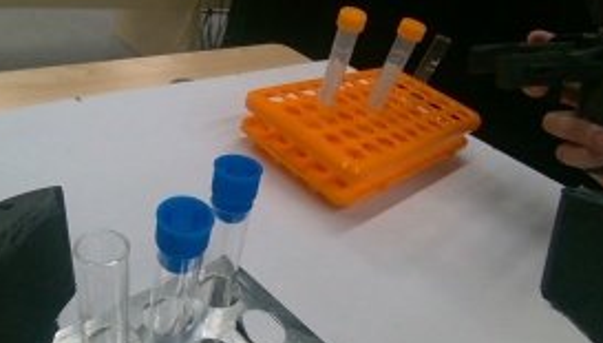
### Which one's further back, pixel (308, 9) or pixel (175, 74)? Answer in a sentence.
Pixel (308, 9) is more distant.

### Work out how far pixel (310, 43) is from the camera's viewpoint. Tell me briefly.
Depth: 151.4 cm.

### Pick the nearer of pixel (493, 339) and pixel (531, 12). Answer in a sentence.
Pixel (493, 339) is the nearer one.

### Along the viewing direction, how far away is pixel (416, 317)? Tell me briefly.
Looks like 31.3 cm.

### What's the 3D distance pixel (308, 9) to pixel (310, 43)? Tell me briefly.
Straight line: 9.7 cm.

